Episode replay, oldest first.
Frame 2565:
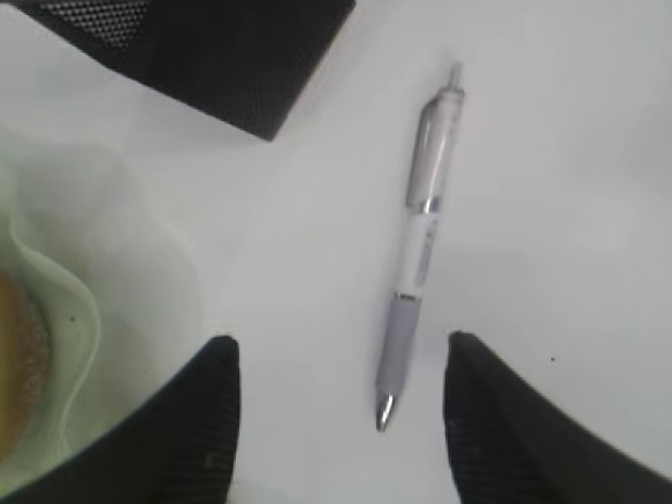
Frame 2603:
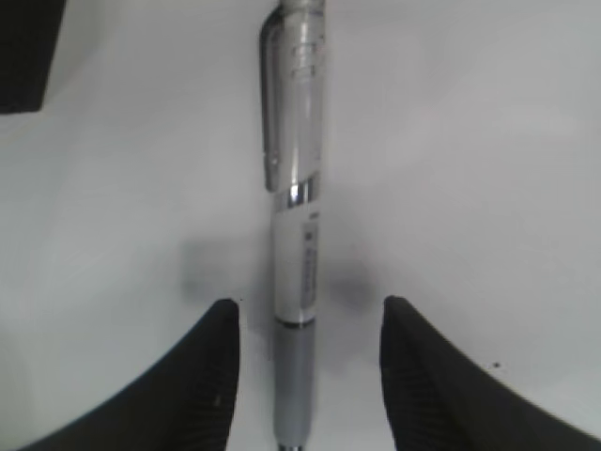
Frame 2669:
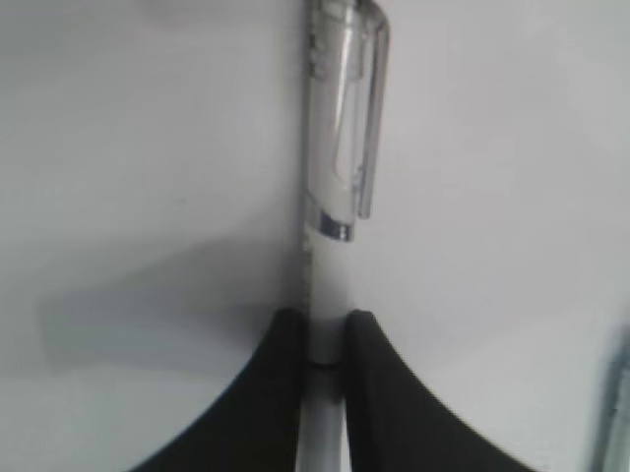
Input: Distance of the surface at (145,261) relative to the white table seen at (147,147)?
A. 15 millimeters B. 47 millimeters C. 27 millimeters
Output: C.
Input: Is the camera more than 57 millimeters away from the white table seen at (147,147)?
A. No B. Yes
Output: B.
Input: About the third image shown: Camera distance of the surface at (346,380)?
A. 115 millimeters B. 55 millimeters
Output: A.
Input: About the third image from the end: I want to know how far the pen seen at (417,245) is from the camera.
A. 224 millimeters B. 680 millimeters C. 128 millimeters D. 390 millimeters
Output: A.
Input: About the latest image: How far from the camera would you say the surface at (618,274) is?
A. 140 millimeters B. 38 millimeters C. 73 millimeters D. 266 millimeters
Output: A.
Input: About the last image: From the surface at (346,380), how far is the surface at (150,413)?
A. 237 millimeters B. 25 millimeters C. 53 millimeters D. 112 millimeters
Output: C.
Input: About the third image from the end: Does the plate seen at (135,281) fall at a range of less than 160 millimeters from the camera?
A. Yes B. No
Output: B.
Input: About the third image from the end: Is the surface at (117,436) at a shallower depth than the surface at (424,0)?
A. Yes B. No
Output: A.
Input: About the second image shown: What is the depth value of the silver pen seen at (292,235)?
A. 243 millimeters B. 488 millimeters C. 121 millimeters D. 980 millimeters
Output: C.
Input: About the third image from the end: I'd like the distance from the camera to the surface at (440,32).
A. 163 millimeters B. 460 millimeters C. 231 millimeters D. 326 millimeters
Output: C.
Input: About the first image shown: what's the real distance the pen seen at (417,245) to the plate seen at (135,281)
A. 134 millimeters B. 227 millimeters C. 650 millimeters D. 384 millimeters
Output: A.
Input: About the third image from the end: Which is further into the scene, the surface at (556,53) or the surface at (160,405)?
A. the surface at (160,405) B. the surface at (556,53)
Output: B.
